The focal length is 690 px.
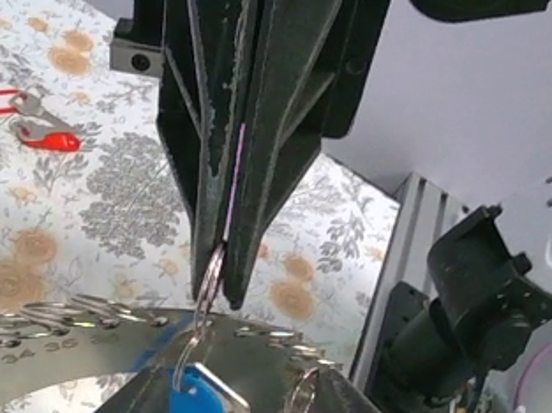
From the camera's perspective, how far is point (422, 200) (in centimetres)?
77.2

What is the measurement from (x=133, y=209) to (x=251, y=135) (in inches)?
15.52

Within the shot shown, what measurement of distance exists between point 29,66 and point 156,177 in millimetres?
154

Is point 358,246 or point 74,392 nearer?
point 74,392

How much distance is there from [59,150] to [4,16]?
18.0 cm

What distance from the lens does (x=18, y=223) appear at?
471 mm

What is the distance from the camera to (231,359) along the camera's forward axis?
17.2cm

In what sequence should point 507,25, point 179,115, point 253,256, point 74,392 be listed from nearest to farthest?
point 253,256 < point 179,115 < point 74,392 < point 507,25

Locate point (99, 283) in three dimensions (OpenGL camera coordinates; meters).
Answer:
(-0.122, -0.053, -0.467)

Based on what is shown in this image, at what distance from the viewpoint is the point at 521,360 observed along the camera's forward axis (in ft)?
2.08

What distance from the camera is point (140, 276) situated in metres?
0.49

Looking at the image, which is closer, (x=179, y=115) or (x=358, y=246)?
(x=179, y=115)

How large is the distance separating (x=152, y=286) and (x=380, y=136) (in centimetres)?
39.5

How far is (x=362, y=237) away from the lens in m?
0.66

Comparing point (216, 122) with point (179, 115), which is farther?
point (179, 115)

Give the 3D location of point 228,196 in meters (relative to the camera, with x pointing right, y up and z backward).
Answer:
(-0.011, 0.002, -0.160)

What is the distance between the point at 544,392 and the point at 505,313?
223mm

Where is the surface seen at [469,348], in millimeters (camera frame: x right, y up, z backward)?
(135, -99, -472)

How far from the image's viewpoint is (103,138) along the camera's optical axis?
58.4cm

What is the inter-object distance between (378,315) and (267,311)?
0.11 m

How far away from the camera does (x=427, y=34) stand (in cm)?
72.8

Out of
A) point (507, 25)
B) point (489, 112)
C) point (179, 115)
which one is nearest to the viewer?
point (179, 115)

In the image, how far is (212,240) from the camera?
0.16 m
